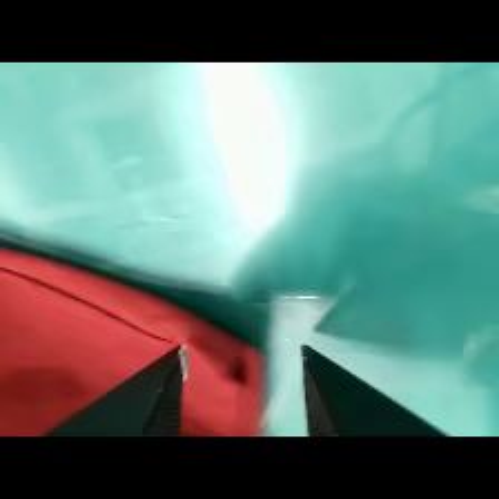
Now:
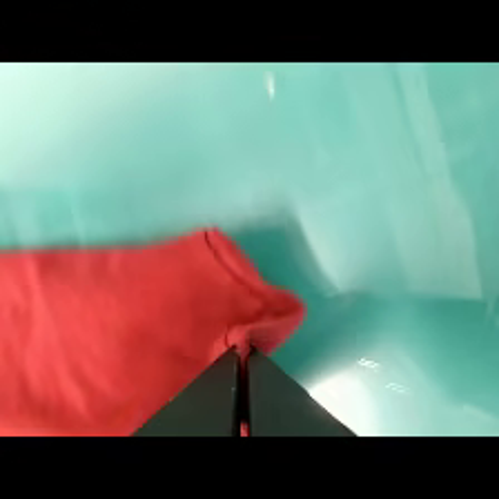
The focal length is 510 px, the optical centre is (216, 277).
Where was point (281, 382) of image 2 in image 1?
on the gripper
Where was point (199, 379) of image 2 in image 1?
on the gripper
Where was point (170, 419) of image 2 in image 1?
on the gripper
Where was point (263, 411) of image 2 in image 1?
on the gripper
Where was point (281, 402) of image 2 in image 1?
on the gripper
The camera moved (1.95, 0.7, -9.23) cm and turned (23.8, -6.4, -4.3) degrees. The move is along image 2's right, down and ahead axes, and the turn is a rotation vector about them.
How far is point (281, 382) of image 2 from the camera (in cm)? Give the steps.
Same point in image 1: it moves with the camera, so can't triangulate
Estimated depth ≈ 13.4 cm
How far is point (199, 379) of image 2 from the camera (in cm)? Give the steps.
Same point in image 1: it moves with the camera, so can't triangulate
Estimated depth ≈ 13.8 cm
